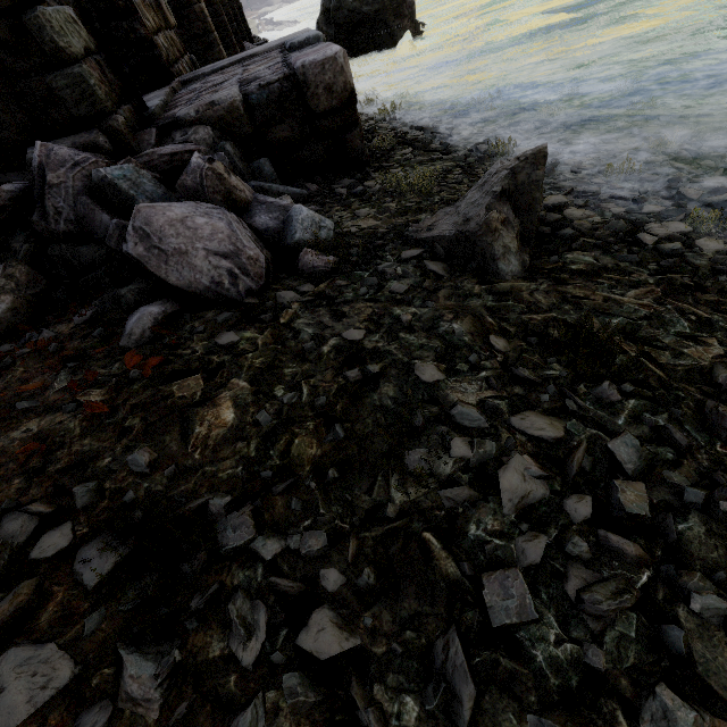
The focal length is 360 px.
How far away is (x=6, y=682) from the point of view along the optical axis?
3.08 feet

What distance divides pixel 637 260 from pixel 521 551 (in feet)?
7.15

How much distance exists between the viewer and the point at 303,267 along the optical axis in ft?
8.46

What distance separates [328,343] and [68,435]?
1252 millimetres

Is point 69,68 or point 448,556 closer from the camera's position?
point 448,556

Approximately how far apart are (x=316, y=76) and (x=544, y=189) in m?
2.67

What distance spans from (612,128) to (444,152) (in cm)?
238

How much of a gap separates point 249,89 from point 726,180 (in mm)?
4633

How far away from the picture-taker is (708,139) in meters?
4.20

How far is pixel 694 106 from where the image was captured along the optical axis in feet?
17.4

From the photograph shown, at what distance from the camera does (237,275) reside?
2.34 meters

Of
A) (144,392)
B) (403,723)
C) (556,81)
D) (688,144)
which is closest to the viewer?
(403,723)

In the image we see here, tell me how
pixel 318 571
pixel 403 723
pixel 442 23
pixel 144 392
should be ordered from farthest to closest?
1. pixel 442 23
2. pixel 144 392
3. pixel 318 571
4. pixel 403 723

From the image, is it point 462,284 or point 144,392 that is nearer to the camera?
point 144,392

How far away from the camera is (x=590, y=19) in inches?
491

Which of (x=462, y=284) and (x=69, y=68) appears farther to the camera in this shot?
(x=69, y=68)

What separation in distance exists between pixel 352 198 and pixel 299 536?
3537 mm

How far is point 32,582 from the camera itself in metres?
1.12

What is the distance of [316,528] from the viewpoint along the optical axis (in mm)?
1217

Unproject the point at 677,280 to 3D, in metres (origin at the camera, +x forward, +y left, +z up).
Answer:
(2.18, -1.88, 0.50)

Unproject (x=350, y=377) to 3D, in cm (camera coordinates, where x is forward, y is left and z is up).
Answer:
(175, 6, -7)

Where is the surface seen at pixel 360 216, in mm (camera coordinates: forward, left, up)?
(3402, 27, 1377)

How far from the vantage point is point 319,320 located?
216 cm
